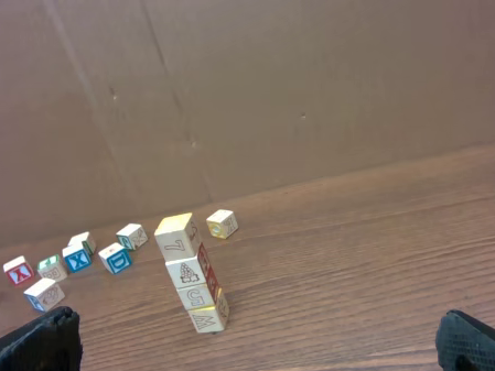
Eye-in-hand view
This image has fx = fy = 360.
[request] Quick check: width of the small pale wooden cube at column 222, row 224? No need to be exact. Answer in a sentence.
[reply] For the small pale wooden cube at column 222, row 224, the width is 4 centimetres.
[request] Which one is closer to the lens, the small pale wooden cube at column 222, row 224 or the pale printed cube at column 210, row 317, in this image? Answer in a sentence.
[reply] For the small pale wooden cube at column 222, row 224 versus the pale printed cube at column 210, row 317, closer to the camera is the pale printed cube.
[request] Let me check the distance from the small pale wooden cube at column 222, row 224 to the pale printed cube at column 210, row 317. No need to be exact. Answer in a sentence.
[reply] As the crow flies, the small pale wooden cube at column 222, row 224 to the pale printed cube at column 210, row 317 is 18 centimetres.
